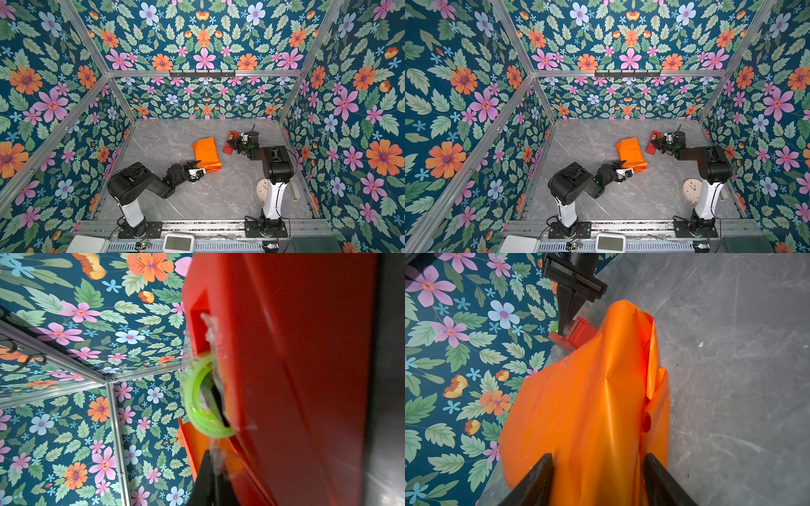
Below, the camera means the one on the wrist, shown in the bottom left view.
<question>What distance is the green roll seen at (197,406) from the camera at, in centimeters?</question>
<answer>6.6 cm.</answer>
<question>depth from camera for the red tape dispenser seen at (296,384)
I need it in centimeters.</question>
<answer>5.0 cm.</answer>
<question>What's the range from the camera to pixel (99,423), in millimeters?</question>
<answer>698 mm.</answer>
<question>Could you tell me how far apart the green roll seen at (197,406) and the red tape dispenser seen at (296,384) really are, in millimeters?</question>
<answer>41 mm.</answer>
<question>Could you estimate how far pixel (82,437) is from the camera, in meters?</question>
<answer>0.668 m.</answer>
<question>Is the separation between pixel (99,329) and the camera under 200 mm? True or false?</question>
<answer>False.</answer>
